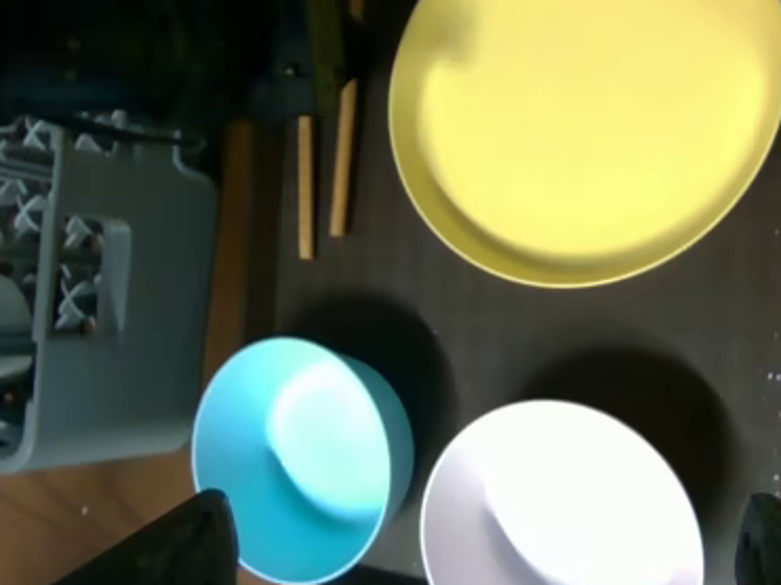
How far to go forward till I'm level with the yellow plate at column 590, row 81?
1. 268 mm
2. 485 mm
1.

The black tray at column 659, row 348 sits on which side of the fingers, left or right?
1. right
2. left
1.

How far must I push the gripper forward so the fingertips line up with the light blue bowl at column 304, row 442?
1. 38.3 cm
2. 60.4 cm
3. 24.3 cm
3.

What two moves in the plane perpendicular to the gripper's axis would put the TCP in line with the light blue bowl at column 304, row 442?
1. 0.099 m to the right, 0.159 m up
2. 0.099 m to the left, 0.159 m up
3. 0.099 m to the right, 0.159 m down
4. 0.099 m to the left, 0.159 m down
4.

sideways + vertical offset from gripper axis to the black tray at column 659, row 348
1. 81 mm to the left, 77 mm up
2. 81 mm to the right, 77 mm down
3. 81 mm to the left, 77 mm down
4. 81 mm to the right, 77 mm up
2.

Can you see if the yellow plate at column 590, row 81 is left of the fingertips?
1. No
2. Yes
1.

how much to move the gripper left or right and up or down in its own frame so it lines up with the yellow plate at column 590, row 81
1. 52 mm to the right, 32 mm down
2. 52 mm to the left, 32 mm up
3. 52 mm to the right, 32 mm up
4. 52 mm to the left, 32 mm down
3.

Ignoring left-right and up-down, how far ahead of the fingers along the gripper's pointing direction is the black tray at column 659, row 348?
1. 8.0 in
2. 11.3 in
1.

